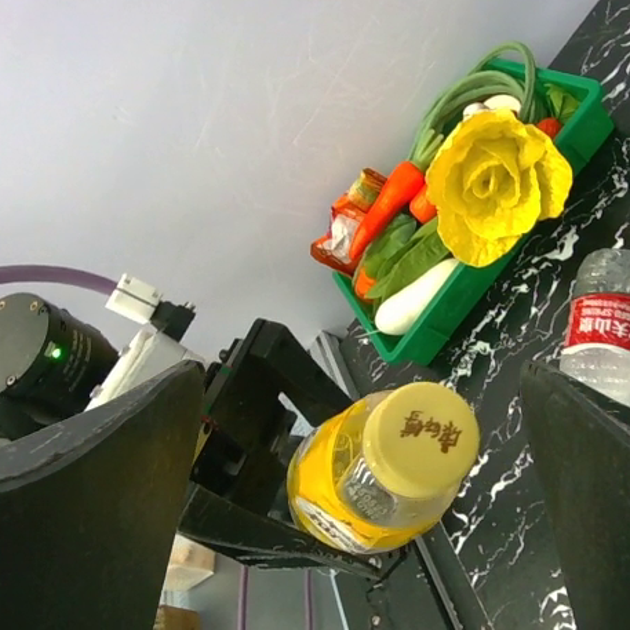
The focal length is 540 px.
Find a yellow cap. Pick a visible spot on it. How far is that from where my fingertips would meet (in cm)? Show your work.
Where the fingertips would meet: at (364, 375), depth ≈ 14.9 cm
Yellow cap: at (422, 430), depth ≈ 14.4 cm
Forward = object depth - fingertip depth = 14.4 - 14.9 = -0.5 cm
Right of the fingertips ≈ 1.6 cm
Down from the fingertips ≈ 1.4 cm
Total distance = √(forward² + right² + down²) = √((-0.5)² + 1.6² + 1.4²) = 2.2 cm
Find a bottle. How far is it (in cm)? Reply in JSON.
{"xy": [611, 309], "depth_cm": 43.1}
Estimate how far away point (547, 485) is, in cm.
12.5
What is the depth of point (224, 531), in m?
0.254
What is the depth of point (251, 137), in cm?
69.7
